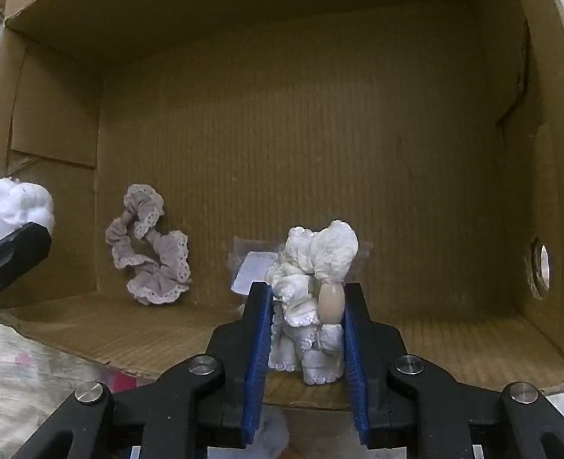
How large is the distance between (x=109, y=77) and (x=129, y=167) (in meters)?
0.080

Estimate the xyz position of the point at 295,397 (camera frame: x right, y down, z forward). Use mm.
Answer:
(3, 49, 102)

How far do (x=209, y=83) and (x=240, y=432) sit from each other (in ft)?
0.671

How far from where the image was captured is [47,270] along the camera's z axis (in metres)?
0.210

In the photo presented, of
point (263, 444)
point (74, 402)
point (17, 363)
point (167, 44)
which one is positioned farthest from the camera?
point (17, 363)

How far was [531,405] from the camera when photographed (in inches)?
2.29

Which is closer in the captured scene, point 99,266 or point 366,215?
point 366,215

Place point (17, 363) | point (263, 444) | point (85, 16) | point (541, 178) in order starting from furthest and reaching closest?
point (17, 363) → point (85, 16) → point (263, 444) → point (541, 178)

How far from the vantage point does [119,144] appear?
0.806 feet

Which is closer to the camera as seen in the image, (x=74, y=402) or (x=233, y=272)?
(x=74, y=402)

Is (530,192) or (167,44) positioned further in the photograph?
(167,44)

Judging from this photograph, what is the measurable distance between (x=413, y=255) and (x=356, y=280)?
0.031 m

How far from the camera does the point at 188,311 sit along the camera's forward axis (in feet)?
0.668

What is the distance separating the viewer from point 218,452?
0.117 metres

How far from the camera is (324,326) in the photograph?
0.346 feet

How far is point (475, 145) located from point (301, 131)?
3.67 inches

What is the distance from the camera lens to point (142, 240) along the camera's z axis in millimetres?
221

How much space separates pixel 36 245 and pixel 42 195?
24 millimetres

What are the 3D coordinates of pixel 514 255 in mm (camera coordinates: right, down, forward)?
(106, 14, 148)

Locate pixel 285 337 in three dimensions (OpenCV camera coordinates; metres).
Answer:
(0.001, 0.034, 0.113)

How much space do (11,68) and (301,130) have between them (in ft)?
0.623

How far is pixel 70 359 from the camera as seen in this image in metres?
0.219

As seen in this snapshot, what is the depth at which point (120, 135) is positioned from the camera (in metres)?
0.246
